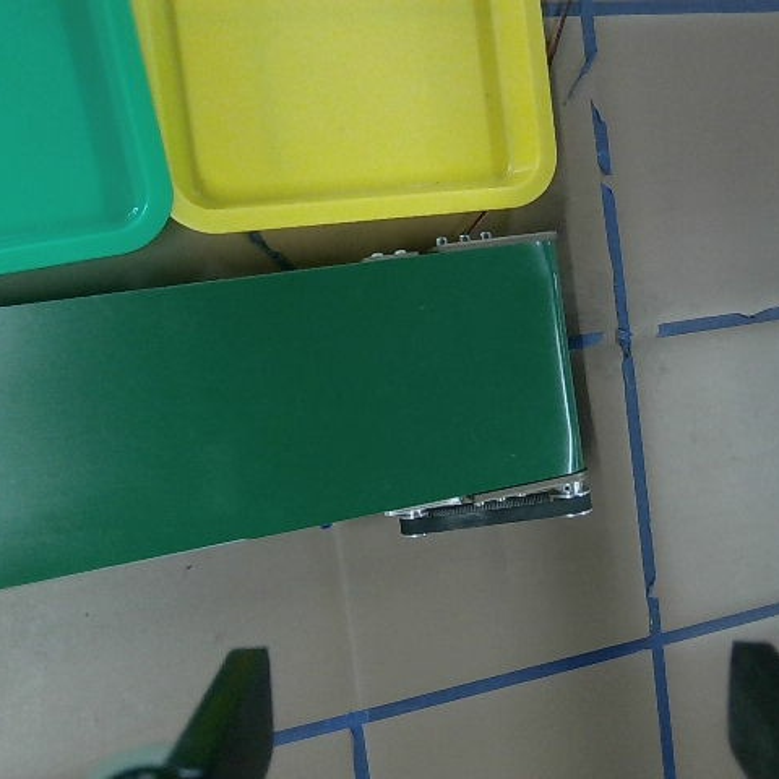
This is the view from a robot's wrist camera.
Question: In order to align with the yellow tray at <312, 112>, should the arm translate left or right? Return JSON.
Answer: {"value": "left"}

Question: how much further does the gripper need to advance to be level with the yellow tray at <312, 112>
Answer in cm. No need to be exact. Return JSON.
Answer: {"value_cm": 36}

